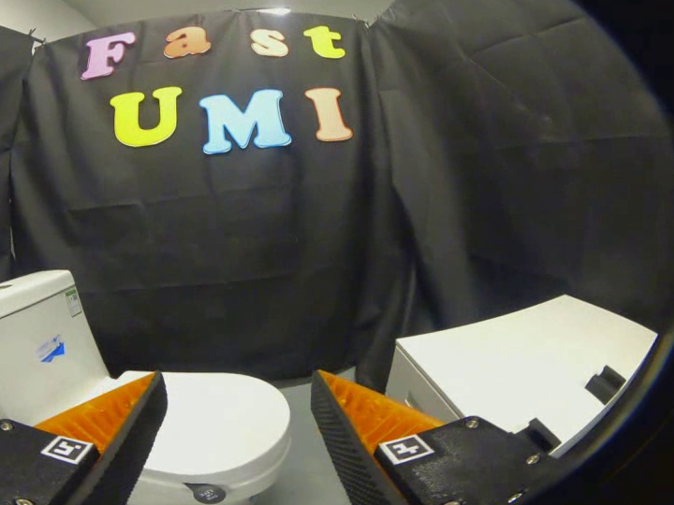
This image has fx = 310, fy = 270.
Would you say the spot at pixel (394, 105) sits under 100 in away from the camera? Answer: Yep.
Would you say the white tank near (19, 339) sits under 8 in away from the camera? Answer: Nope.
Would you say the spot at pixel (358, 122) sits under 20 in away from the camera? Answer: Nope.
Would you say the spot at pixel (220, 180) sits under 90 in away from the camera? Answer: Yep.
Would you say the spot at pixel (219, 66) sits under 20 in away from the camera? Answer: Nope.
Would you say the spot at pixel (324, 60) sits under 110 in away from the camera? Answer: Yep.
